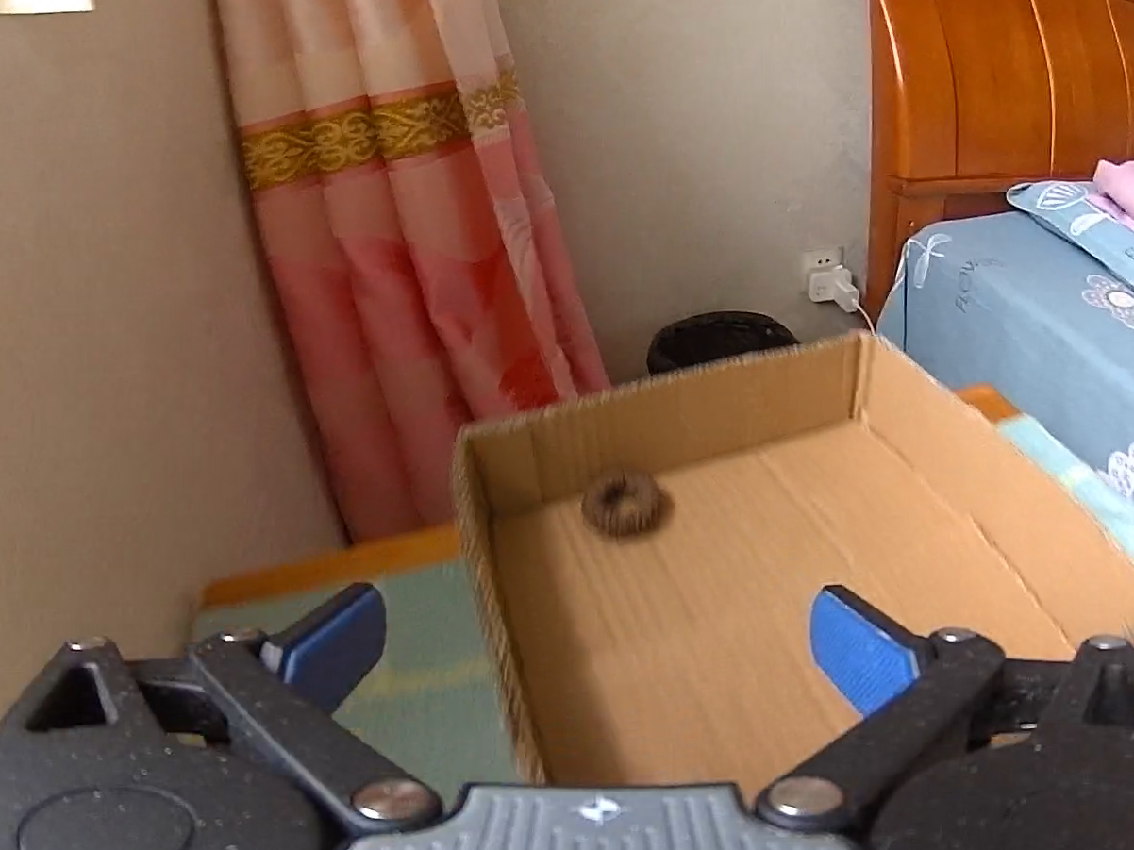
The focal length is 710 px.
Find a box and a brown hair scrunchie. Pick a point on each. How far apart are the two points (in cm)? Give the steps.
Box: at (656, 658), depth ≈ 29.4 cm
Brown hair scrunchie: at (625, 501), depth ≈ 37.2 cm
Gap in the image plane ≈ 6.2 cm
Depth gap = 37.2 - 29.4 = 7.8 cm
Distance = √(gap in the image plane² + depth gap²) = √(6.2² + 7.8²) = 10.0 cm
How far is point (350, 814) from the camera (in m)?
0.059
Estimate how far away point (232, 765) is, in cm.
6.0
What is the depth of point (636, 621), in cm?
31.4
